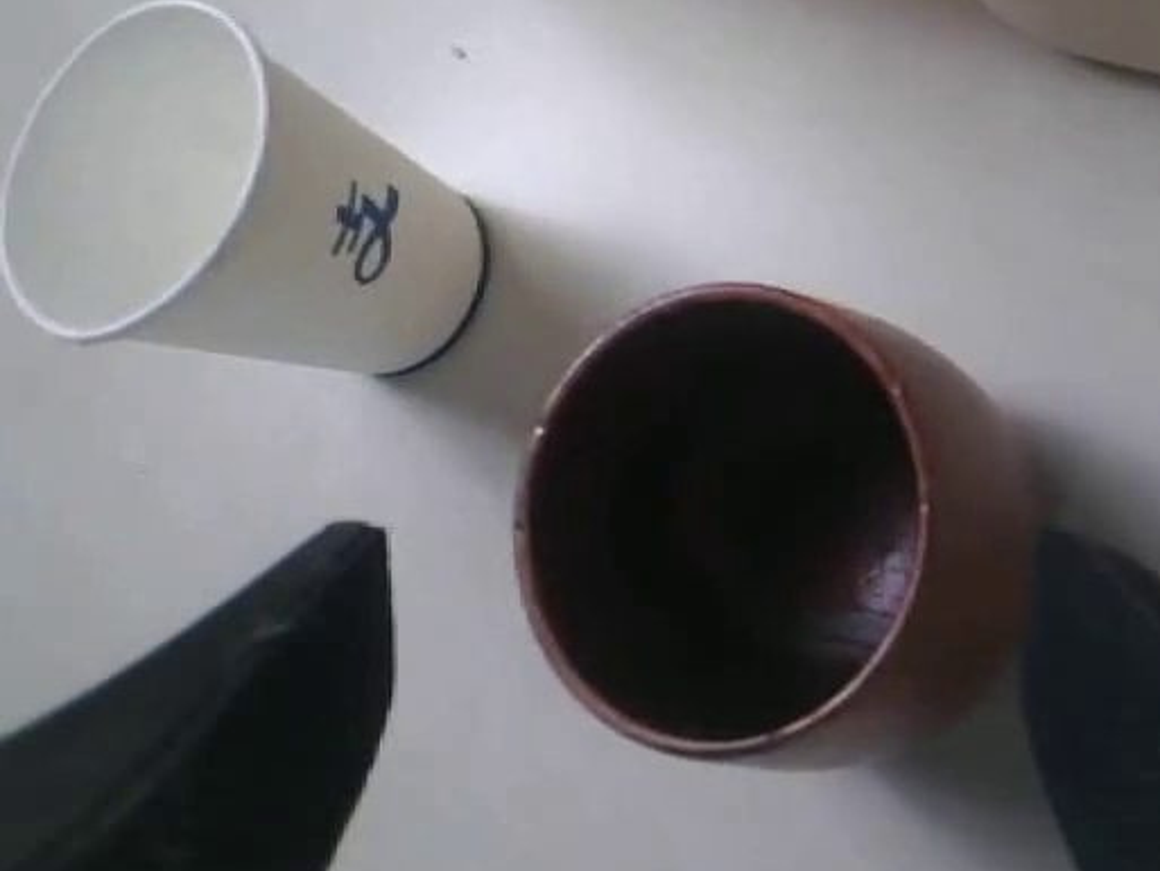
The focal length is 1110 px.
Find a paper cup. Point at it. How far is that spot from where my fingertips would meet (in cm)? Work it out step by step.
Where the fingertips would meet: pixel (715, 601), depth: about 12.0 cm
Paper cup: pixel (193, 200), depth: about 27.3 cm
Forward = object depth - fingertip depth = 27.3 - 12.0 = 15.3 cm
Right of the fingertips: about -12.7 cm
Down from the fingertips: about -5.7 cm
Distance = sqrt(forward^2 + right^2 + down^2) = sqrt(15.3^2 + (-12.7)^2 + (-5.7)^2) = 20.7 cm
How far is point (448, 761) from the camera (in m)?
0.26
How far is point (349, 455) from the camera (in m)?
0.29
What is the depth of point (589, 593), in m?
0.17
